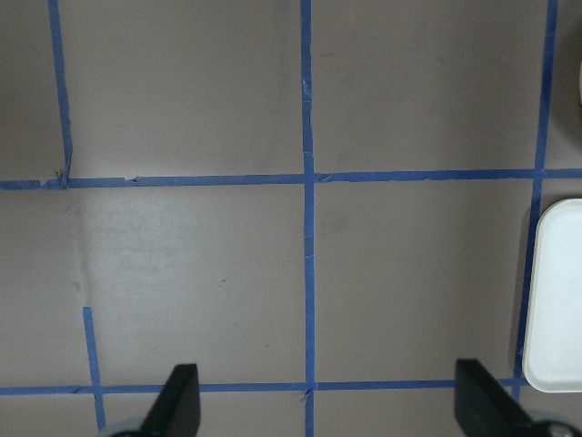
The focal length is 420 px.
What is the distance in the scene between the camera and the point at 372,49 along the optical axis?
41.4 cm

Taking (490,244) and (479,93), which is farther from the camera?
(490,244)

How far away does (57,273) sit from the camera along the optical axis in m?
0.460

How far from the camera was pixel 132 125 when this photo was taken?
1.404ft

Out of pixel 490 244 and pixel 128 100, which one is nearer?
pixel 128 100

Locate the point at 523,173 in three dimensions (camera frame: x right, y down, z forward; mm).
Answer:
(239, -47, 439)

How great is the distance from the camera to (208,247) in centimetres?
45.5

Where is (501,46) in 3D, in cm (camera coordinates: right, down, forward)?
(20.4, -16.8, 41.3)

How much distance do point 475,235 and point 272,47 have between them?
28.6cm

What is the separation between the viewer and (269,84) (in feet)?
1.380

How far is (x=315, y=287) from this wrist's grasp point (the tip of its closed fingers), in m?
0.306

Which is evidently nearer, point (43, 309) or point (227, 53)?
point (227, 53)

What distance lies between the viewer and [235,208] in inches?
17.57

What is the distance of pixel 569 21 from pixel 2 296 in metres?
0.656

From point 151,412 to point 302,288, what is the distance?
0.355 meters

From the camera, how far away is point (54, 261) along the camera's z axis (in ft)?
1.501

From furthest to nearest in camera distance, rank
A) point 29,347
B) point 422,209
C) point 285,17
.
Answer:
point 29,347 > point 422,209 > point 285,17

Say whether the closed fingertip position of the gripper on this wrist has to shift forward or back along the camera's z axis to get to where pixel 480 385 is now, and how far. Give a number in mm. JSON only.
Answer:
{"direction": "back", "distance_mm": 35}

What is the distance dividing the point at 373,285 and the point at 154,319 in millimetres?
246

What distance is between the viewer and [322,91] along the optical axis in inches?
16.62

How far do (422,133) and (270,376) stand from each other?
31.6 cm

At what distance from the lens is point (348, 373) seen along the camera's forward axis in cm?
48.7

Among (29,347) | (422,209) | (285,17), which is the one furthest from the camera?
(29,347)

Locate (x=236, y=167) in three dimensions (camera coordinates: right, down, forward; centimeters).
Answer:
(-5.8, -5.2, 43.8)

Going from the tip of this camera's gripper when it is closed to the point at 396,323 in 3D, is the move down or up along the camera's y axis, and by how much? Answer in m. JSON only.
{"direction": "down", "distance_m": 0.060}

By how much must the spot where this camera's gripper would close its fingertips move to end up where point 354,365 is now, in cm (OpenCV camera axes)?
(5.8, 11.1, 32.4)

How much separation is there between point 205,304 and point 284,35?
29.2 cm
